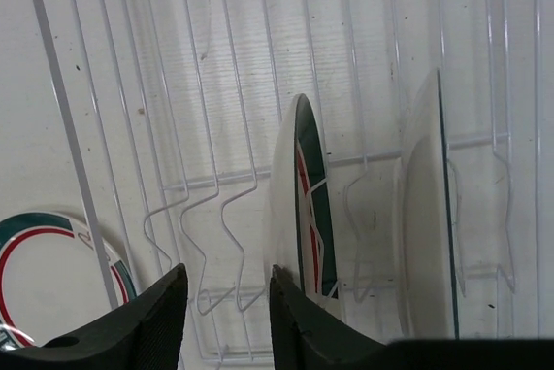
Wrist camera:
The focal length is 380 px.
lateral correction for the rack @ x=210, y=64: left
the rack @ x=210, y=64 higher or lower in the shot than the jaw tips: higher
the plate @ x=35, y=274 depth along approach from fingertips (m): 0.140
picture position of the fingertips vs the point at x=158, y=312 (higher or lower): higher
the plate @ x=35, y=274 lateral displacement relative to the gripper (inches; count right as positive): -8.7
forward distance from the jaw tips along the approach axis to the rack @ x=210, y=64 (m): 0.235
